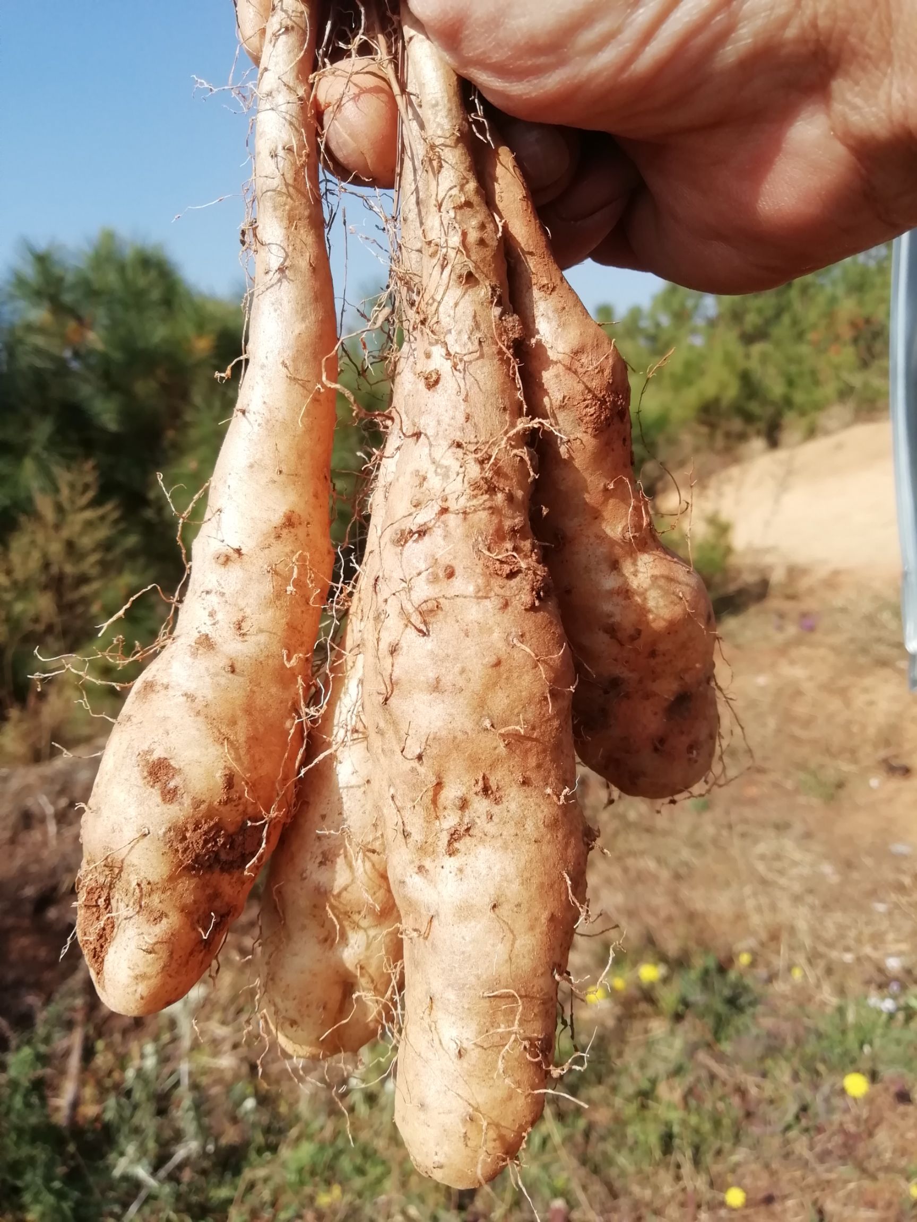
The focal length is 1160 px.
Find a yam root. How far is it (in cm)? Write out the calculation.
Pixel: (466, 684)
Endpoints: (406, 17), (483, 1180)
Apparent size = √((483 − 406)² + (1180 − 17)²) = 1166 px
Actual size ≈ 25.0 cm
Depth = focal length × actual size ÷ apparent size = 1160 × 25.0 ÷ 1166 = 24.9 cm
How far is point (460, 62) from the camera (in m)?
0.254
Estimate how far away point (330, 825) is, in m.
0.281
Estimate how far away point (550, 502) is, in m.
0.275
